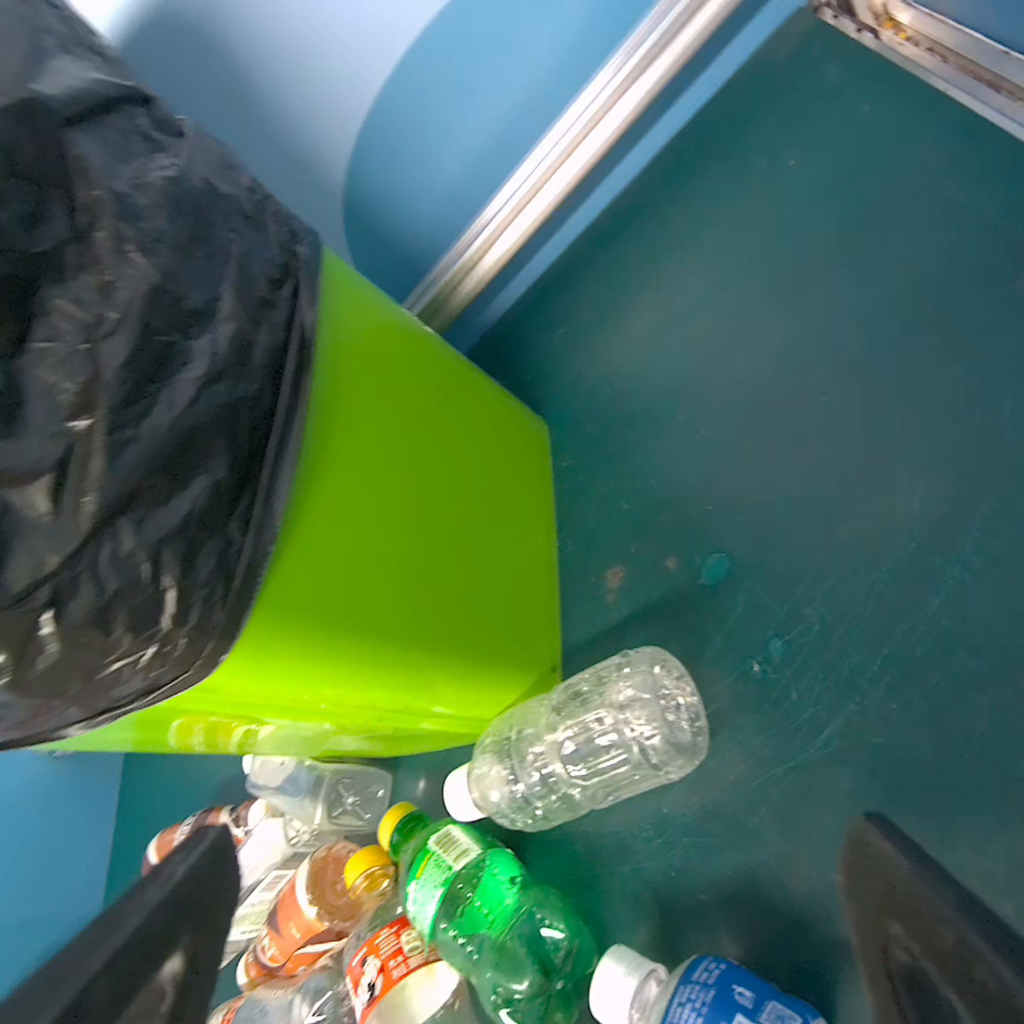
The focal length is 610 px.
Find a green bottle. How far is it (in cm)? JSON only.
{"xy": [499, 924], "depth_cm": 31.9}
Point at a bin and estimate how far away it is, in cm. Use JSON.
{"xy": [402, 631], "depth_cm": 32.1}
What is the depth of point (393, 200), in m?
0.508
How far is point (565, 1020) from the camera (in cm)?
30.7
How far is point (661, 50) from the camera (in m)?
0.425
